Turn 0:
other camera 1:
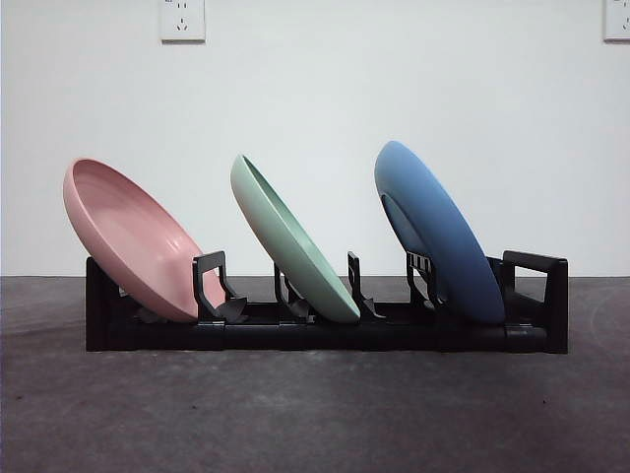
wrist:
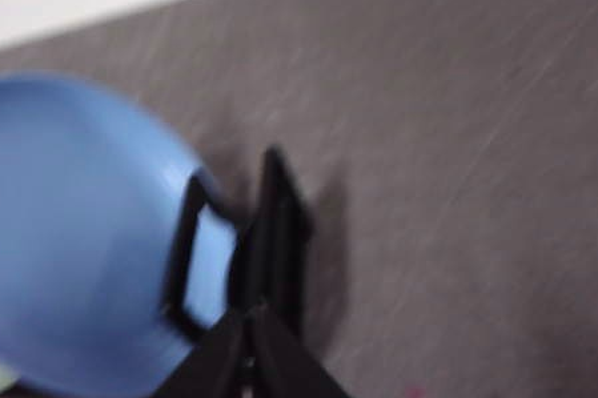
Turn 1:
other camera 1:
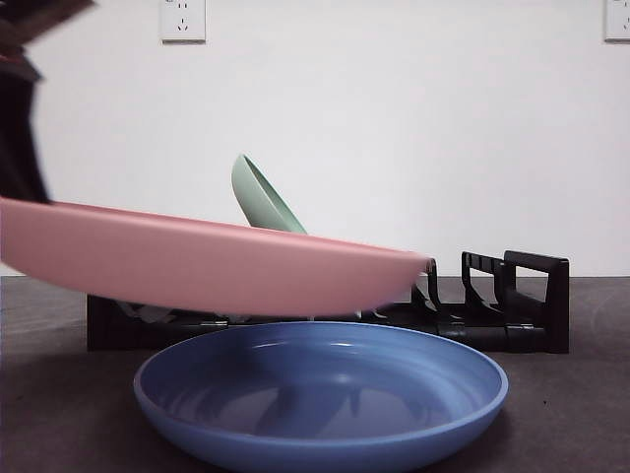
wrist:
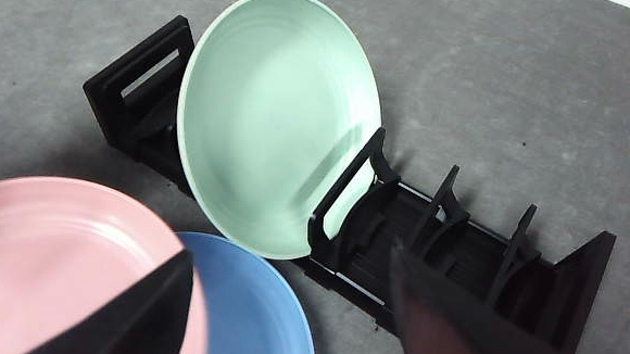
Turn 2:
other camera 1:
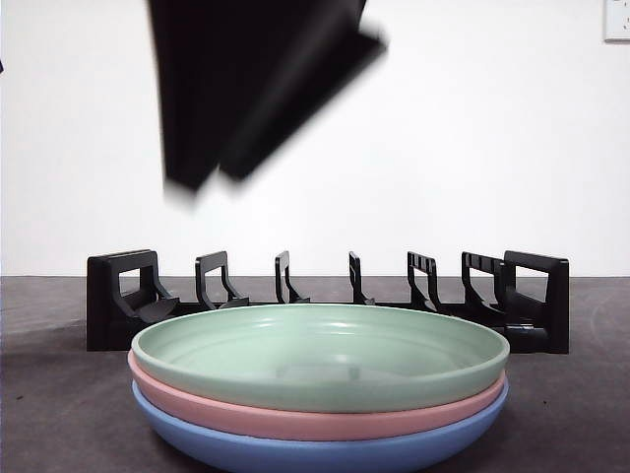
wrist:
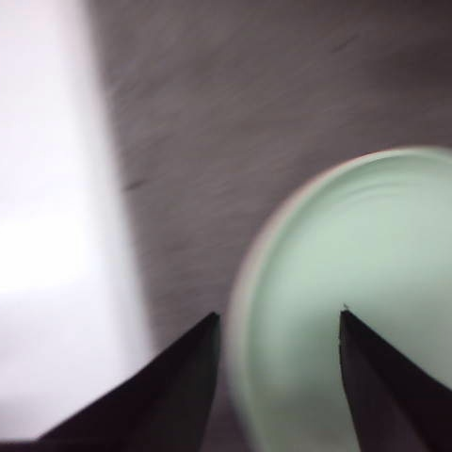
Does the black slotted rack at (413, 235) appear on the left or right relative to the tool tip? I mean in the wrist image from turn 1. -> right
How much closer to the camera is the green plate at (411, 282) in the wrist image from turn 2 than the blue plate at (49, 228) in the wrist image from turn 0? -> 9.0 centimetres
